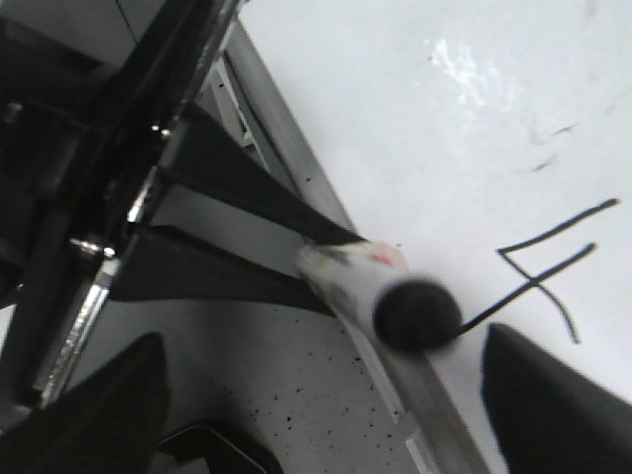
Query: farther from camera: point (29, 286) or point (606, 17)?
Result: Point (606, 17)
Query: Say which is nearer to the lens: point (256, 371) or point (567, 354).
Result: Point (567, 354)
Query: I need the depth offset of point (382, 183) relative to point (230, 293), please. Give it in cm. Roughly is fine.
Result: Approx. 11 cm
